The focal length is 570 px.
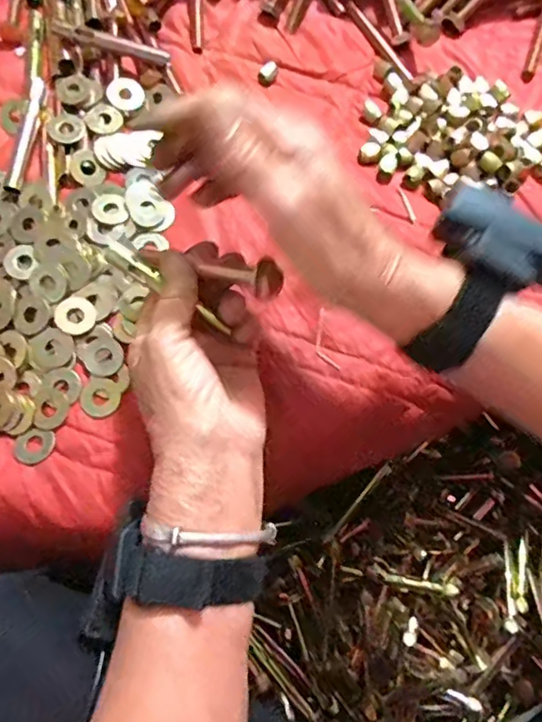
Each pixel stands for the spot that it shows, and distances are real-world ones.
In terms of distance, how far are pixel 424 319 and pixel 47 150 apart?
293mm

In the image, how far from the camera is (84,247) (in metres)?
0.380

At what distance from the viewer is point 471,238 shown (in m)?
0.274

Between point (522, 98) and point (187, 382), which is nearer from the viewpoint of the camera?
point (187, 382)

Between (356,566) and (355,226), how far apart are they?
1.110 ft

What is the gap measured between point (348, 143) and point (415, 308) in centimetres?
19.6

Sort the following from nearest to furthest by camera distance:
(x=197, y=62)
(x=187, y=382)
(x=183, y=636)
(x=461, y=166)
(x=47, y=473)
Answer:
(x=183, y=636), (x=187, y=382), (x=47, y=473), (x=461, y=166), (x=197, y=62)

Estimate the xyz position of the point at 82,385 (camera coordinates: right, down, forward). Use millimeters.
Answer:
(-118, 15, 357)

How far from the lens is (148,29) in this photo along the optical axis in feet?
1.435

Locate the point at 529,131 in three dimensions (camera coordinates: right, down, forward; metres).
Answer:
(0.187, -0.166, 0.413)

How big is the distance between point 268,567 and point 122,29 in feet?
1.476

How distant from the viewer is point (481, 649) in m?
0.530

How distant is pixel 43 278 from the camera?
36.6 centimetres

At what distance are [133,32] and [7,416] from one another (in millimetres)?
302

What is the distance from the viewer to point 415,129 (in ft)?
1.333

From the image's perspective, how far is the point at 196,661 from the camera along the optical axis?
0.253 metres

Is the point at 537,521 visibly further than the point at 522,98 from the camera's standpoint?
Yes

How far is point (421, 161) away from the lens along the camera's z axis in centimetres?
40.4

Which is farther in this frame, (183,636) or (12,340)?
(12,340)

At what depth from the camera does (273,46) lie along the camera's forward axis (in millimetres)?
447

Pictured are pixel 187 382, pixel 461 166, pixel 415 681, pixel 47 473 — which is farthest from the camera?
pixel 415 681

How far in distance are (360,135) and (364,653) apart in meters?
0.418

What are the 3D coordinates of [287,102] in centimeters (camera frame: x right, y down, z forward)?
(1.2, -19.1, 42.3)
